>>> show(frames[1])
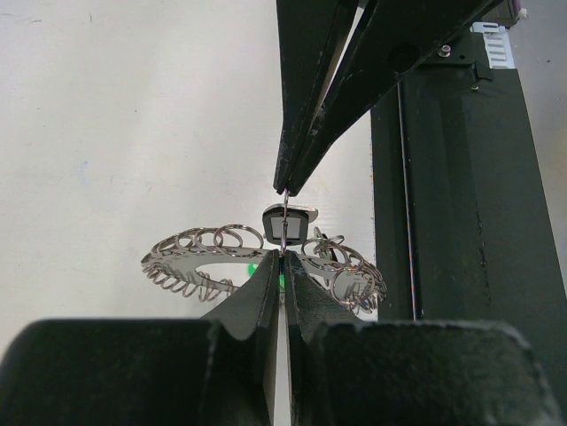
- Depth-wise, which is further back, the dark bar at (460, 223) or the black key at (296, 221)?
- The dark bar.
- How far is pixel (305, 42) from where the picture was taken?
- 9.8 cm.
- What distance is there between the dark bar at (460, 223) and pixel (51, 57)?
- 50.2 cm.
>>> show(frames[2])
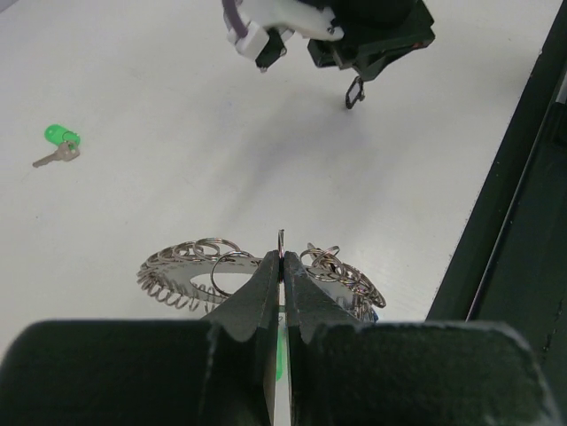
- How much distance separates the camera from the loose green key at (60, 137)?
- 40.6 cm.
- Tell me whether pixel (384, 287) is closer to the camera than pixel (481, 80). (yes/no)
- Yes.
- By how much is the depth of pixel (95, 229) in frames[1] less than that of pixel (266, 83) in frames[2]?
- 9.8 cm.
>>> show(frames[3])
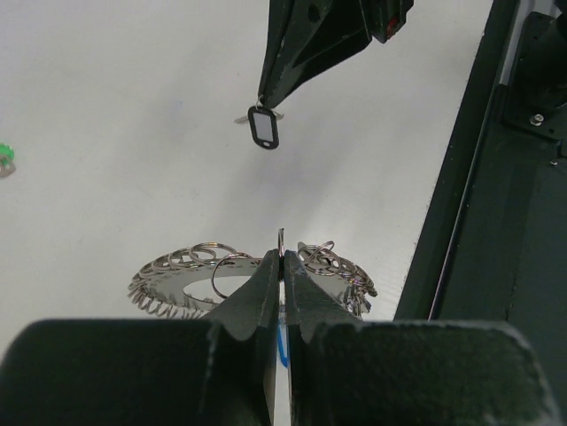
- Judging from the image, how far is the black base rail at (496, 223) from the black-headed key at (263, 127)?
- 26.7 cm.
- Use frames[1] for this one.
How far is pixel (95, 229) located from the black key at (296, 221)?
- 26.0 cm.
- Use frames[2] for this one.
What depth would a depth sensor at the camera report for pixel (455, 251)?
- 34.4 cm.
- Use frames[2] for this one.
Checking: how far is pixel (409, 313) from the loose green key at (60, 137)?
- 43.0 cm.
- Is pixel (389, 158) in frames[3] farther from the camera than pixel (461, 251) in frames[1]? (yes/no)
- Yes.
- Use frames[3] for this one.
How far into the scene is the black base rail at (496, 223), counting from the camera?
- 36.2 cm.
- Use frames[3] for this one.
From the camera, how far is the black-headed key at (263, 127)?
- 26.9 cm.
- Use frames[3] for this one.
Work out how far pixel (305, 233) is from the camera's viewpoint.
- 35.0 cm.
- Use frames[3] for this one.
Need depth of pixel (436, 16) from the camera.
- 46.7 cm.
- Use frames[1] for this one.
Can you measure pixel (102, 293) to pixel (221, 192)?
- 14.4 cm.
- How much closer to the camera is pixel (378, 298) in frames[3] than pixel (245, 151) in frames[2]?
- 6.7 cm.
